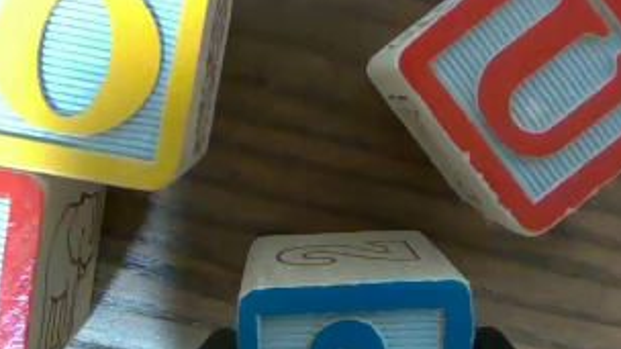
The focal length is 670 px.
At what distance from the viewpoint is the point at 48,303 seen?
8.7cm

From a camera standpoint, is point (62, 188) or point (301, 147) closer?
point (62, 188)

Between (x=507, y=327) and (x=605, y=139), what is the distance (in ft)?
0.151

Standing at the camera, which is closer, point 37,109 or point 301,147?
point 37,109

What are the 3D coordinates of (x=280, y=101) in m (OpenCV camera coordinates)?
(-0.005, -0.012, 0.109)

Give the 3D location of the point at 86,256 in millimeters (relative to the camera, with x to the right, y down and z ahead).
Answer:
(-33, 12, 102)

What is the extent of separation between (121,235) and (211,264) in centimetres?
1.5

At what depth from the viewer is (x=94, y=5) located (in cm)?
7.6

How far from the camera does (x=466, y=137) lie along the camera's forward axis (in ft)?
0.264

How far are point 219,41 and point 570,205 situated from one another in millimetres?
53

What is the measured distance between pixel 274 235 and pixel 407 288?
0.035m

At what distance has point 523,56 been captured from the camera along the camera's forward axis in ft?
0.262

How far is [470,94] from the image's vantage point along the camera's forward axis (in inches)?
3.16

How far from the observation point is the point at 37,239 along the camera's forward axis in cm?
7.9

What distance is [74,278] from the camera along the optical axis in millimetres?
98

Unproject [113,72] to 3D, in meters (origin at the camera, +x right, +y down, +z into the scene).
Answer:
(-0.023, -0.012, 0.077)

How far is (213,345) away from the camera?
3.56 inches

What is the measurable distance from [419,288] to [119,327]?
0.184ft

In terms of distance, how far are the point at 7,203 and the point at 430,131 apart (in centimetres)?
5.3

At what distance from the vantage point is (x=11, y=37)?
0.249ft
